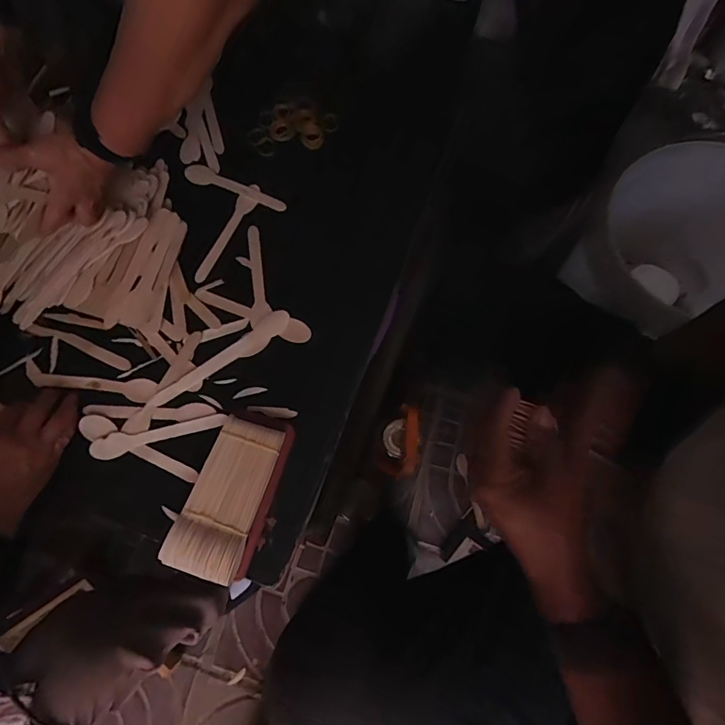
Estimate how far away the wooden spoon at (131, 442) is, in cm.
50.3
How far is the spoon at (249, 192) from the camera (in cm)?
60.2
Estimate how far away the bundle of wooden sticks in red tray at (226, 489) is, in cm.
46.9
